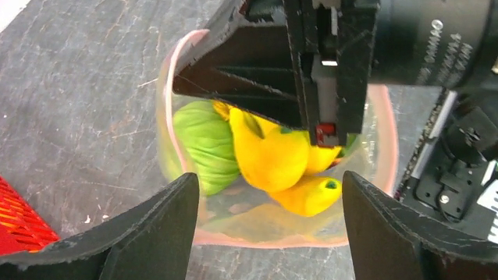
- Before grasping the green ball at column 208, row 140, does the gripper need to go left? (yes/no)
- Yes
- The green ball at column 208, row 140 is how far from the camera? Tell me briefly.
- The green ball at column 208, row 140 sits about 13.5 inches away.
